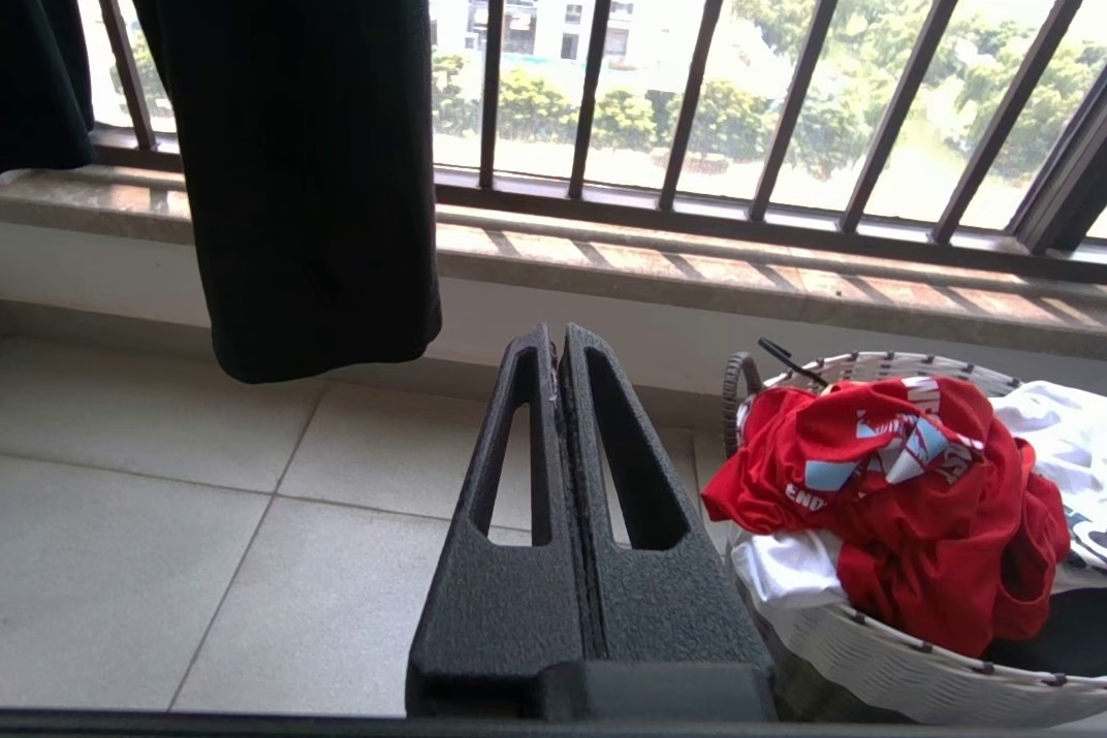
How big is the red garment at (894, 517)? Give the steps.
Real size ≈ 18.8 cm
Endpoints: (849, 601), (968, 384)
Size in pixels = sqrt((968 - 849)^2 + (601 - 384)^2) = 247 px
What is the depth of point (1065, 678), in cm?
43.3
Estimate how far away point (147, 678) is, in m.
0.730
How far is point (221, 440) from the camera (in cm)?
99.0
